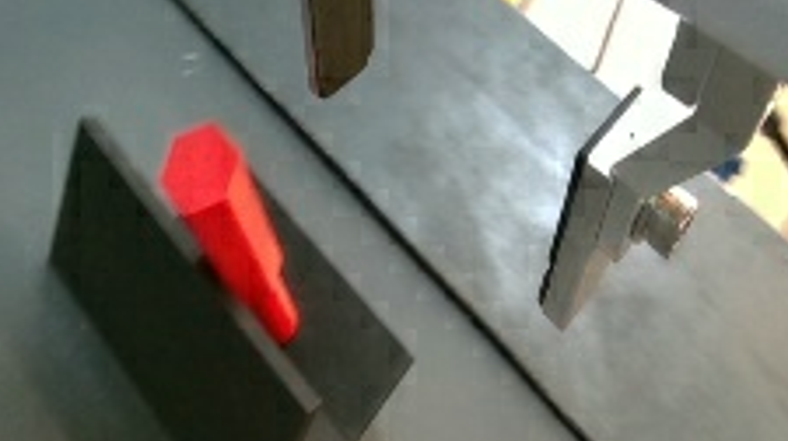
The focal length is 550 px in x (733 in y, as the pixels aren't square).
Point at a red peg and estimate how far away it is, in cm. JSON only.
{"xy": [208, 176], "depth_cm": 15.2}
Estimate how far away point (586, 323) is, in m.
0.383
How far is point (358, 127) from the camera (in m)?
0.434
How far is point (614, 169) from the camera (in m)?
0.099
